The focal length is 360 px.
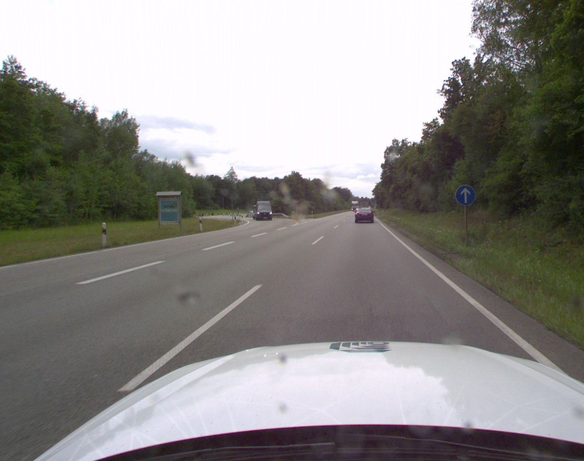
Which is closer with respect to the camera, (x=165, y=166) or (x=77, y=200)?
(x=77, y=200)

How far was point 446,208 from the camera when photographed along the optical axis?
28.9m

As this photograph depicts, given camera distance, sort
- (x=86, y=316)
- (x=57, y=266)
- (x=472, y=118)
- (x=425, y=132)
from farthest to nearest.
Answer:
(x=425, y=132) > (x=472, y=118) > (x=57, y=266) > (x=86, y=316)

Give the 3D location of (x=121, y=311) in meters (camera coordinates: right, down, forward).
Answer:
(-2.42, 1.15, 6.00)

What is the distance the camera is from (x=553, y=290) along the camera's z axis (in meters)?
5.47

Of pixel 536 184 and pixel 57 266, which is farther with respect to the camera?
pixel 536 184

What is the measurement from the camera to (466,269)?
7.48 metres

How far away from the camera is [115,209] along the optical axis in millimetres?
50561

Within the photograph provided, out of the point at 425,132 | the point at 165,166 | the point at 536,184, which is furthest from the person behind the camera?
the point at 165,166

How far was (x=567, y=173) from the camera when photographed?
10.9m

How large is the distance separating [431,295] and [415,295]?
0.27 meters

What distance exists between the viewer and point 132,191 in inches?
2093

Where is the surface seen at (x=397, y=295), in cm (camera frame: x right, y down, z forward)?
(179, 106, 594)

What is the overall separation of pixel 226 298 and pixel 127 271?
4614 mm

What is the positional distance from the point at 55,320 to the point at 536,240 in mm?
12458

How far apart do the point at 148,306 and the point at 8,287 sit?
394 cm

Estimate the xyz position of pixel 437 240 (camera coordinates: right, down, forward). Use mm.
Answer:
(6106, 433, 14349)

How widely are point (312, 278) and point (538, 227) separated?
9539 millimetres

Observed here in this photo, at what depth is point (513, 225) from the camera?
14092 millimetres

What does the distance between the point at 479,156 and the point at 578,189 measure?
12966mm

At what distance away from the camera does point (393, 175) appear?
5721cm

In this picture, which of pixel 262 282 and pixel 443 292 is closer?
pixel 443 292

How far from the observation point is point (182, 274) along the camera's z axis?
9040 millimetres
